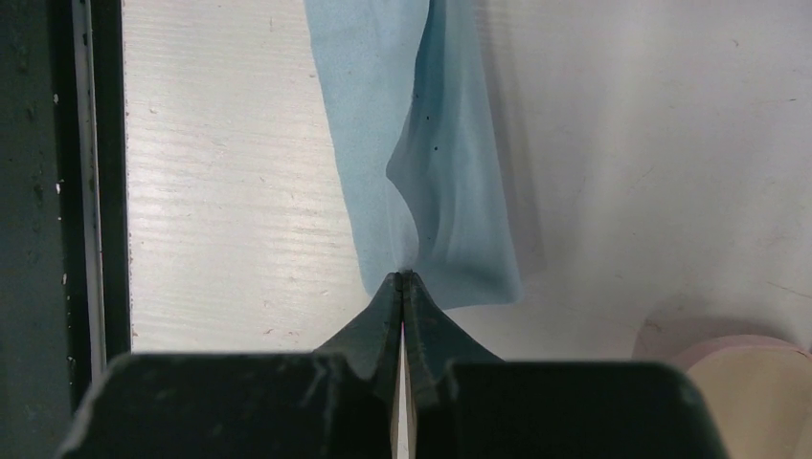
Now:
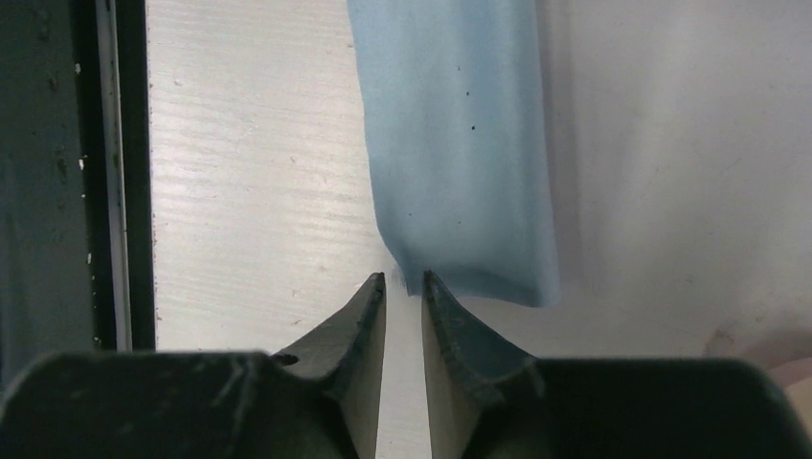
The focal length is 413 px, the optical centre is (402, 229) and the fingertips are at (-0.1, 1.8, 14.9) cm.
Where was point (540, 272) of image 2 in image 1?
[504, 271]
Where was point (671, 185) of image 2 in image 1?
[598, 193]
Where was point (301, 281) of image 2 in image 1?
[272, 292]
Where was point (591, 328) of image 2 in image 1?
[543, 322]
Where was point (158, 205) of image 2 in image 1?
[134, 224]
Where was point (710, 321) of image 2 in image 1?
[639, 312]
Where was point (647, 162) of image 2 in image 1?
[576, 173]
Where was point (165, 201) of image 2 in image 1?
[141, 220]
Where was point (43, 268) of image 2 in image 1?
[17, 290]
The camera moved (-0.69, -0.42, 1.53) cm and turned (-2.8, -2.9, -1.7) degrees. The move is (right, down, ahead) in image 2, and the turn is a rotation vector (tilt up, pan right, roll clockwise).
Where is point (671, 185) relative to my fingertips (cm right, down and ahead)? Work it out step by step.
Same point in image 1: (598, 193)
Lens distortion: small
With the camera's turn undone = (598, 193) rotated by (2.8, 2.9, 1.7) degrees = (627, 178)
Parallax in x = 627 - 671 = -44 px
Pixels from centre = 627 - 402 = 225 px
Depth = (focal length · move right - pixels from centre · move ahead) / parallax = (413 · (-0.69) - 225 · 1.53) / (-44) = (-284.97 - 344.25) / (-44) = -629.22 / (-44) = 14.3 cm
Right of the camera ≈ 9.5 cm
Down from the camera ≈ -1.5 cm
From the fingertips = (right, down, depth) - fingertips = (9.5, -1.5, 14.3) - (-0.1, 1.8, 14.9) = (9.6, -3.3, -0.6) cm
Between the fingers? no
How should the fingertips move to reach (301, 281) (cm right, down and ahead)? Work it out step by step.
Same point in image 1: (272, 292)
Lens distortion: small
With the camera's turn undone = (272, 292) rotated by (2.8, 2.9, 1.7) degrees = (294, 267)
Parallax in y = 267 - 281 = -14 px
Pixels from centre = 267 - 229 = 38 px
Depth = (focal length · move down - pixels from centre · move ahead) / parallax = (413 · (-0.42) - 38 · 1.53) / (-14) = (-173.46 - 58.14) / (-14) = -231.6 / (-14) = 16.5 cm
Right of the camera = (x - centre x) · depth / focal length = (301 - 402) · 16.5 / 413 = -4.0 cm
Down from the camera = (y - centre y) · depth / focal length = (281 - 229) · 16.5 / 413 = 2.1 cm
From the fingertips = (right, down, depth) - fingertips = (-4.0, 2.1, 16.5) - (-0.1, 1.8, 14.9) = (-3.9, 0.3, 1.6) cm
Between the fingers? maybe
